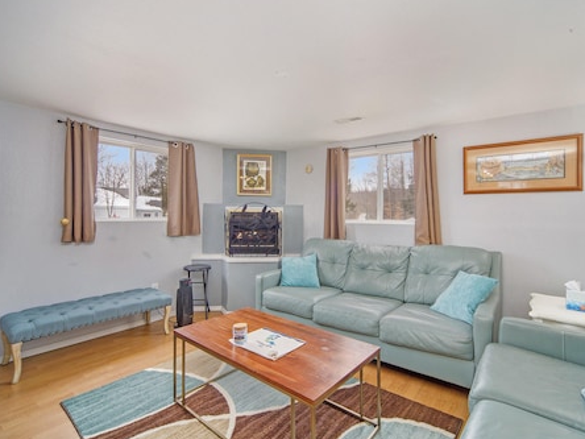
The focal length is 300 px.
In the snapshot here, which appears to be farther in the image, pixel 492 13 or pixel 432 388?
pixel 432 388

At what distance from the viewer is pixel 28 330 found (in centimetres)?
256

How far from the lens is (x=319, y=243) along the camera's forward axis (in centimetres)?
390

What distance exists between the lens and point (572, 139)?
264 cm

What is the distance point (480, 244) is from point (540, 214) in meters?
0.61

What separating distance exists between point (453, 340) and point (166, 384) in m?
2.23

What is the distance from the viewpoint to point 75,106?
2.87 m

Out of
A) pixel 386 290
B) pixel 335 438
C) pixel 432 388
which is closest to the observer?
pixel 335 438

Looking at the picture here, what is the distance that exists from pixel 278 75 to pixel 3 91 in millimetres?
2346

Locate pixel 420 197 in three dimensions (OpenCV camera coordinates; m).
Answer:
(1.48, -0.27, 3.39)

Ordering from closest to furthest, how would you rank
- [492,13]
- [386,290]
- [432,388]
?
[492,13] < [432,388] < [386,290]

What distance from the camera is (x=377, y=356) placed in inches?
75.2

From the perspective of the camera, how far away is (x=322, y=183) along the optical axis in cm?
437

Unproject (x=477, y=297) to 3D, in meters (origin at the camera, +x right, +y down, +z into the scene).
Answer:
(1.51, 0.62, 2.45)

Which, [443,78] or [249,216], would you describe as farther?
[249,216]

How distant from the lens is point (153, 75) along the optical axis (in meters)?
2.17

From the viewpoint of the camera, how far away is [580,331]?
1.80 metres

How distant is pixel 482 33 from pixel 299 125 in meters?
2.05

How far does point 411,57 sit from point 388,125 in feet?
5.07

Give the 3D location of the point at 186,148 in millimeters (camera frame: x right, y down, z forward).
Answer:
(-1392, -961, 4043)

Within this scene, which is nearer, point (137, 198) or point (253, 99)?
point (253, 99)

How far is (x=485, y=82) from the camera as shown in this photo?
2.18m

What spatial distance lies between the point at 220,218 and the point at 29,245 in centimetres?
204
